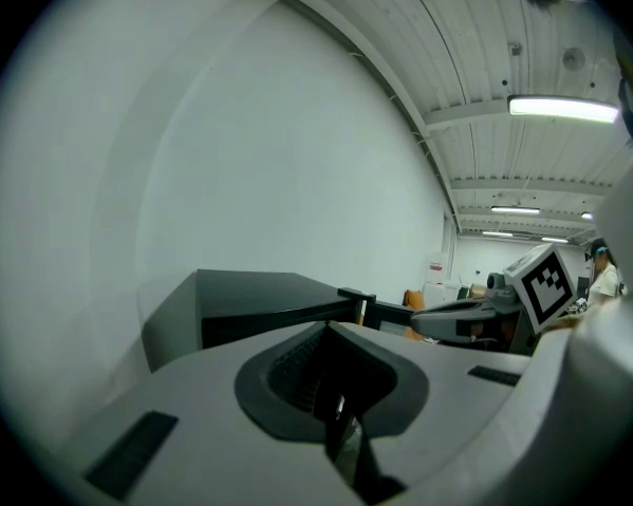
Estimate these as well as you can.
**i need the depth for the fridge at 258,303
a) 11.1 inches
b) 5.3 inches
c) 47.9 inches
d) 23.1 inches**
a) 11.1 inches

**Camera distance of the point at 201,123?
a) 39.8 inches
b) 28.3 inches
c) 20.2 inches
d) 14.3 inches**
d) 14.3 inches

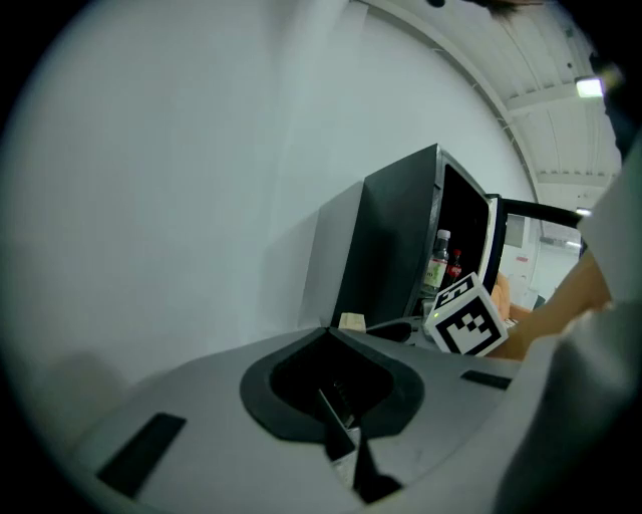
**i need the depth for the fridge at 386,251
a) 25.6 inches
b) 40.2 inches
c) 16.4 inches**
c) 16.4 inches

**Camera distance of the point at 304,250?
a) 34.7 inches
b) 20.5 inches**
b) 20.5 inches

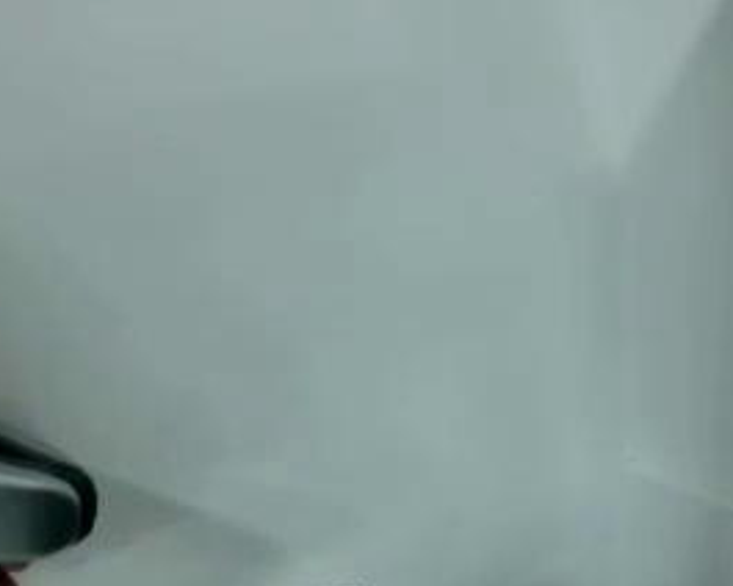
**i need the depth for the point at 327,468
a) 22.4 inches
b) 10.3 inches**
b) 10.3 inches

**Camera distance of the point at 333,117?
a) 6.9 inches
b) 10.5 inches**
b) 10.5 inches

